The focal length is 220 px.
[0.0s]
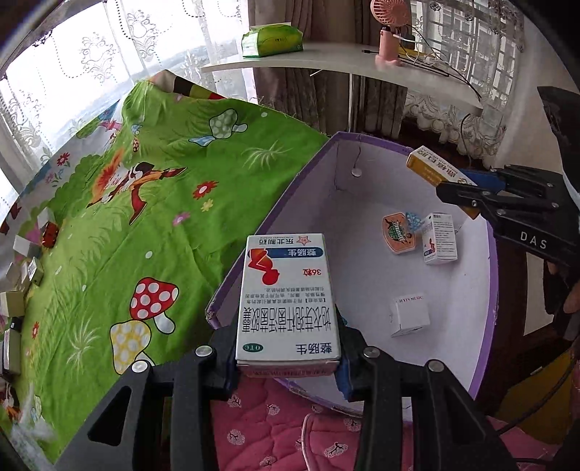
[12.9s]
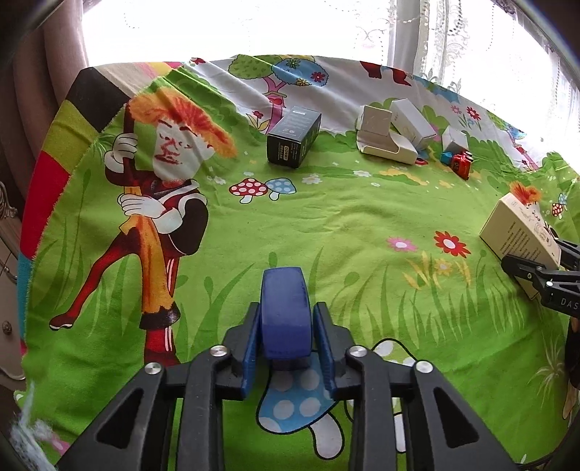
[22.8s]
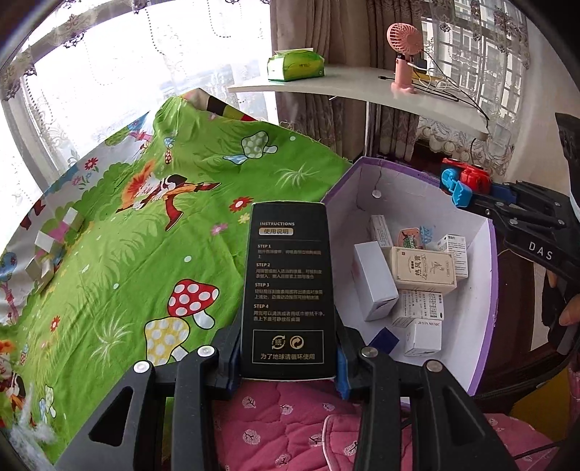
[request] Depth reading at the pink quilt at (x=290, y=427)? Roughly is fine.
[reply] Roughly 17 cm.
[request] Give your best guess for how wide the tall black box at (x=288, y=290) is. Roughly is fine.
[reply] Roughly 4 cm.
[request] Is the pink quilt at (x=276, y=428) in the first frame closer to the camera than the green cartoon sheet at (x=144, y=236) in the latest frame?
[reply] Yes.
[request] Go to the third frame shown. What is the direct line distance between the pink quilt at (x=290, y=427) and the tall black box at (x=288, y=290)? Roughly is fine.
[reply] Roughly 18 cm.
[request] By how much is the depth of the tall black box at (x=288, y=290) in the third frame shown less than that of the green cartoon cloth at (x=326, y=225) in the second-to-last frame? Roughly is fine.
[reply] 9 cm.
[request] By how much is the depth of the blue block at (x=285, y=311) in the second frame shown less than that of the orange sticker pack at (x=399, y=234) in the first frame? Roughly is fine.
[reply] 20 cm.
